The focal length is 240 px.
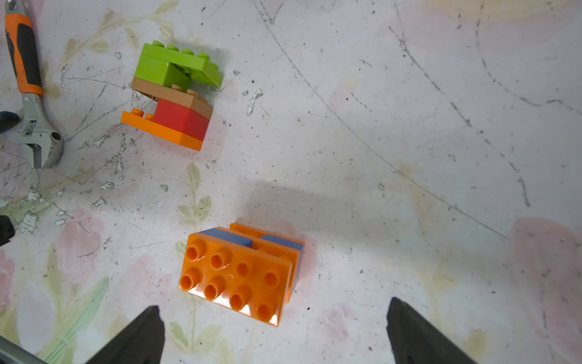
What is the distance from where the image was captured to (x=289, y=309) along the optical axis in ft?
0.63

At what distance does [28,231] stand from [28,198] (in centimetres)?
3.5

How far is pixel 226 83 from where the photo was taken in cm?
21.3

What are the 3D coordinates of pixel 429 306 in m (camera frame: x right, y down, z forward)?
(0.097, 0.083, 0.176)

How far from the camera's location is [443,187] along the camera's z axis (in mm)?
179

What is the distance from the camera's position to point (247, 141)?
207 mm

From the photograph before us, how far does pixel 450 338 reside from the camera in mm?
173

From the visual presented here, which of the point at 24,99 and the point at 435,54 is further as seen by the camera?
the point at 24,99

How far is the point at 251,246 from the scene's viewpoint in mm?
157

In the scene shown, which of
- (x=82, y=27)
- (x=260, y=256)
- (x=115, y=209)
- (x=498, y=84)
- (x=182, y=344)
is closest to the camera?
(x=260, y=256)

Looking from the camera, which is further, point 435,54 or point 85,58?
point 85,58

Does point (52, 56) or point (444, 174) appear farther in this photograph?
point (52, 56)

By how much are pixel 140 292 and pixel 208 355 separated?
8.6cm

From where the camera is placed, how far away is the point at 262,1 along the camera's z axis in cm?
21.1

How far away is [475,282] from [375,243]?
0.221 feet

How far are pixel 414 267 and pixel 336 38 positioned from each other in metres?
0.18

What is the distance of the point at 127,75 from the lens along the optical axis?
0.767 ft

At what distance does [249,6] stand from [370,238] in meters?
0.21

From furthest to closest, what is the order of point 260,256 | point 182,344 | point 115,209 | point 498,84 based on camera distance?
1. point 115,209
2. point 182,344
3. point 498,84
4. point 260,256

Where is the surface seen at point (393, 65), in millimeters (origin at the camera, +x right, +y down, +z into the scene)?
(78, -83, 189)

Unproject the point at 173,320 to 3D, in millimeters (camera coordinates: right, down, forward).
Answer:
(-109, 118, 210)

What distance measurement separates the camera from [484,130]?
0.18m
